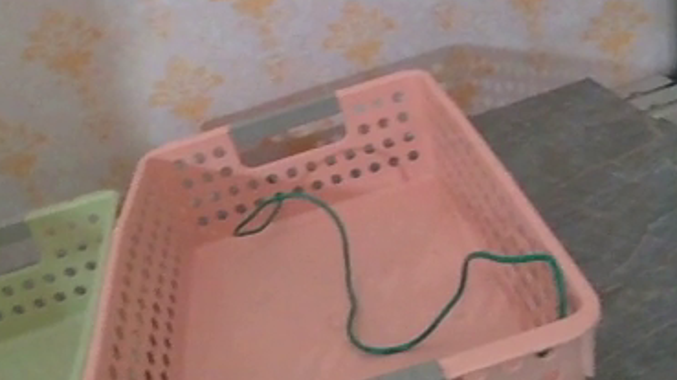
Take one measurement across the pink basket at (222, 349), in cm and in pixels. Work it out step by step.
Actual size ~ 21.8 cm
Edge pixels: (97, 317), (569, 257)
Size in the image = sqrt((569 - 97)**2 + (317 - 257)**2) = 476 px
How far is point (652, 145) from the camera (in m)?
0.503
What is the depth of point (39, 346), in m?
0.476
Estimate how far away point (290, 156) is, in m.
0.516
